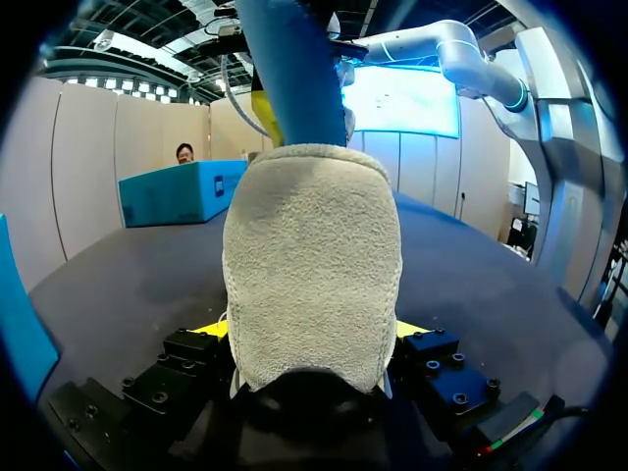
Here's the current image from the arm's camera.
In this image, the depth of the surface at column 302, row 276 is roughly 70 mm.
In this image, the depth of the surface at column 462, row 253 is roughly 270 mm.
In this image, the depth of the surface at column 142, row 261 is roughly 246 mm.
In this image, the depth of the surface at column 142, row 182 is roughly 377 mm.
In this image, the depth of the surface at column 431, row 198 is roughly 2008 mm.
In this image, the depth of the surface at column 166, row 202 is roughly 405 mm.
